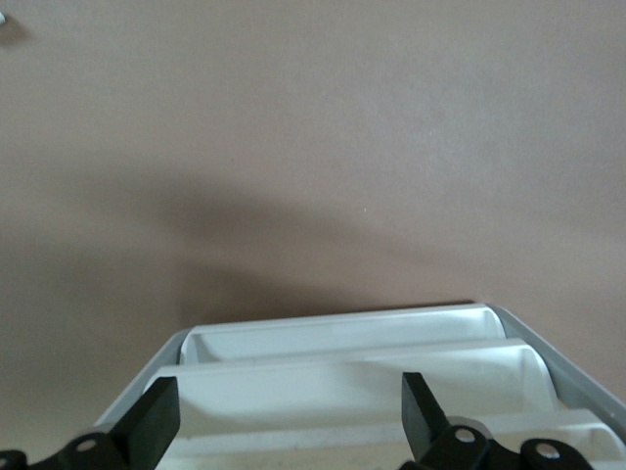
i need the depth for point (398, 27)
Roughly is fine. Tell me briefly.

In this image, the depth of point (398, 27) is roughly 11 inches.

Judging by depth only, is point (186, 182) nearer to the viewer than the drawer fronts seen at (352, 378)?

no

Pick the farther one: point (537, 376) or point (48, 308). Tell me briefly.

Out of point (537, 376) and point (48, 308), the one further from the camera is point (48, 308).

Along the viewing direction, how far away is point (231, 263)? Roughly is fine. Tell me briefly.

From the viewpoint of this photo, point (231, 263) is 13 inches away.

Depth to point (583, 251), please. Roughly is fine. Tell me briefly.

Point (583, 251) is at a depth of 12 inches.

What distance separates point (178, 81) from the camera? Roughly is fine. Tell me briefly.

The camera sees point (178, 81) at a depth of 11 inches.

